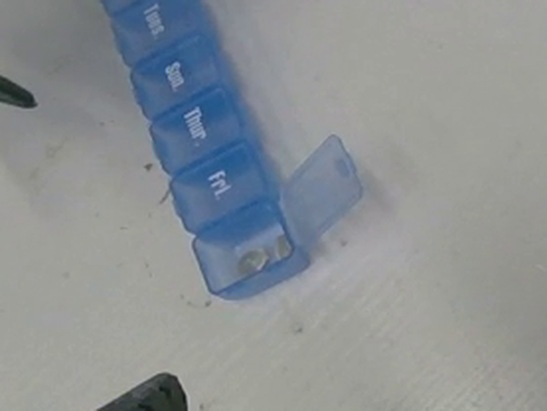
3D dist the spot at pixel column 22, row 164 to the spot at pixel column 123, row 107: 57mm
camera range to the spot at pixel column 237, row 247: 308mm
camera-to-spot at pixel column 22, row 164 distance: 390mm
